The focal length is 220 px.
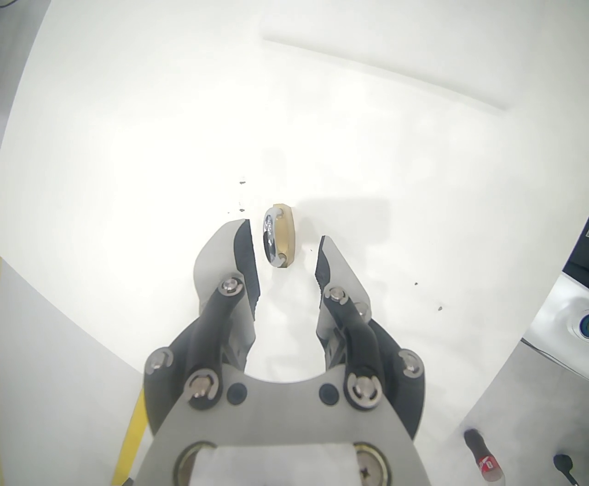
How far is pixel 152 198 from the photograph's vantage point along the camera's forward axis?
8.00 inches

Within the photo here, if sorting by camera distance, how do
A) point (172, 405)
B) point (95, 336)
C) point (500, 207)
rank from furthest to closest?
point (95, 336) → point (500, 207) → point (172, 405)

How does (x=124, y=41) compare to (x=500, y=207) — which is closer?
(x=500, y=207)

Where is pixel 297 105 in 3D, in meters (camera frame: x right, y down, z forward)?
(0.010, -0.108, 0.170)

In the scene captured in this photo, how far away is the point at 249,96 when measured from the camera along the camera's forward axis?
0.177 meters

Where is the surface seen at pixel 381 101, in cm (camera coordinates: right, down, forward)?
(7.1, -10.4, 15.8)

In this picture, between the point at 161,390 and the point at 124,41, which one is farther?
the point at 124,41

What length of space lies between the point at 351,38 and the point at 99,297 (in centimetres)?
33.4

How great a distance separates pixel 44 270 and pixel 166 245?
6.96 inches

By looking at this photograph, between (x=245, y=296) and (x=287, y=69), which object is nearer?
(x=245, y=296)

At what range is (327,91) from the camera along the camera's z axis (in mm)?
165

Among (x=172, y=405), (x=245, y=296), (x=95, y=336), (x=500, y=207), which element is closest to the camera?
(x=172, y=405)

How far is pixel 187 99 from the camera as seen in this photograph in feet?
0.618

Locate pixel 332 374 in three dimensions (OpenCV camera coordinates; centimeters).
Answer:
(1.4, 4.0, 6.5)

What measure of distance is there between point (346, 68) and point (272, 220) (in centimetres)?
13.2

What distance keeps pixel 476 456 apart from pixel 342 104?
1051mm

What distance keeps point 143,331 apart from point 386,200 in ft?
0.846

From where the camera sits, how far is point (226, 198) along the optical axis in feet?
0.619

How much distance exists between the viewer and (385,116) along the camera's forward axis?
0.159 metres

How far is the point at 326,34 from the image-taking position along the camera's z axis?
16.1 centimetres

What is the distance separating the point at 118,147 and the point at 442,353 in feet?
1.121

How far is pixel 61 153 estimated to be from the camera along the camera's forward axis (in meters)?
0.223

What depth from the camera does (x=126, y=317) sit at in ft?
0.723
